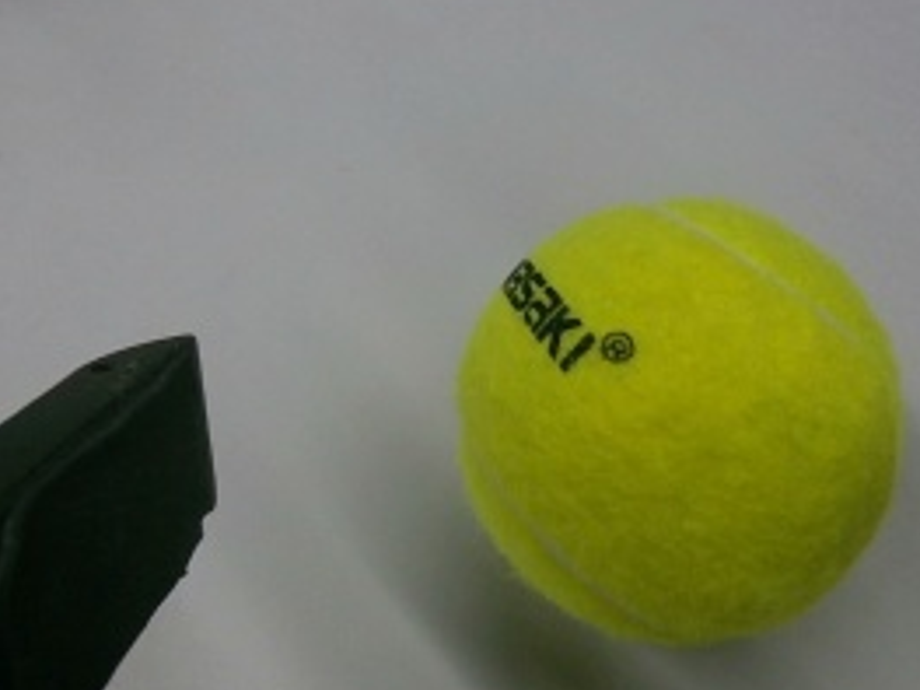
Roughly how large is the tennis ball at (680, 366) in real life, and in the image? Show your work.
Real span: about 5.8 cm
Opposite edges: (680, 201), (680, 642)
Apparent span = 642 - 201 = 441 px
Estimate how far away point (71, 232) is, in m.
0.181
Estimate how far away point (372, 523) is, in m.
0.144
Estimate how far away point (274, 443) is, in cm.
15.3
